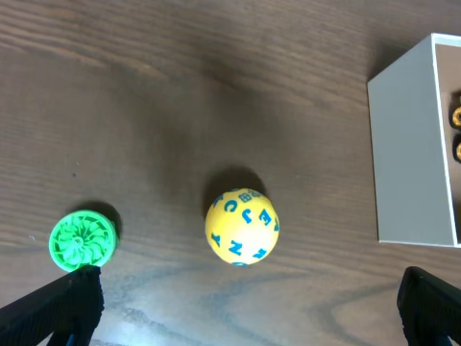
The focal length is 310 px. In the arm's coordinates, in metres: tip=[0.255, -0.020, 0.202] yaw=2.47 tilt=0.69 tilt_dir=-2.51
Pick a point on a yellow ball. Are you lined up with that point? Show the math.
Yellow ball: pixel (242, 224)
Where the gripper would land if lowered vertically: (196, 251)
Offset right in the image ~ 0.031 m
Offset up in the image ~ 0.024 m
Image right, in the arm's axes = (cos(yaw), sin(yaw)) = (cos(2.47), sin(2.47)) = (-0.783, 0.622)
Image up, in the arm's axes = (-sin(yaw), cos(yaw)) = (-0.622, -0.783)
Move = offset right * image right + offset up * image up = 0.031 * (-0.783, 0.622) + 0.024 * (-0.622, -0.783) = (-0.039, 0.000) m
New position = tip + move = (0.255, -0.020) + (-0.039, 0.000) = (0.216, -0.020) m
Length of the move = sqrt((-0.039)**2 + 0.000**2) = 0.039 m
Lined up (within 0.02 m)? 0.039 >= 0.02, so no
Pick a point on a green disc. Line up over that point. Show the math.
Green disc: pixel (83, 236)
Where the gripper would land if lowered vertically: (196, 251)
Offset right in the image ~ -0.096 m
Offset up in the image ~ 0.013 m
Image right, in the arm's axes = (cos(yaw), sin(yaw)) = (cos(2.47), sin(2.47)) = (-0.783, 0.622)
Image up, in the arm's axes = (-sin(yaw), cos(yaw)) = (-0.622, -0.783)
Move = offset right * image right + offset up * image up = -0.096 * (-0.783, 0.622) + 0.013 * (-0.622, -0.783) = (0.067, -0.070) m
New position = tip + move = (0.255, -0.020) + (0.067, -0.070) = (0.322, -0.090) m
Length of the move = sqrt(0.067**2 + (-0.070)**2) = 0.097 m
Lined up before the move (within 0.02 m)? 0.097 >= 0.02, so no
